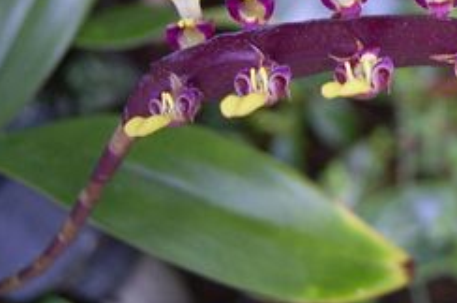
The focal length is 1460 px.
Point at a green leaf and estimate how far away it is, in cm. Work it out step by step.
Pixel: (124, 27)
Endpoints: (75, 40), (176, 15)
Apparent size = √((176 − 75)² + (40 − 15)²) = 104 px
Physical size ≈ 1.4 cm
Distance = focal length × physical size / apparent size = 1460 × 1.4 / 104 = 19.7 cm
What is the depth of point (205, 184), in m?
0.18
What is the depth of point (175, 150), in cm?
18.0
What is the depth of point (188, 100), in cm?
13.5
